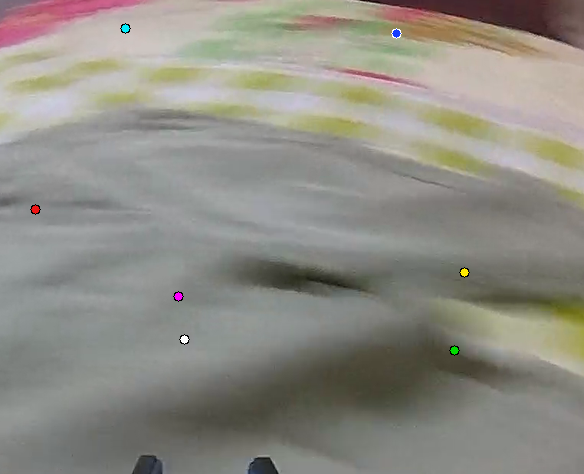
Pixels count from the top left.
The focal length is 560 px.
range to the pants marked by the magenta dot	11.7 inches
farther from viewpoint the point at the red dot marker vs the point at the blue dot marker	The point at the blue dot marker
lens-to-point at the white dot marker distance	10.6 inches
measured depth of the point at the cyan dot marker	36.9 inches
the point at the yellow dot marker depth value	12.9 inches
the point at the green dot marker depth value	10.5 inches
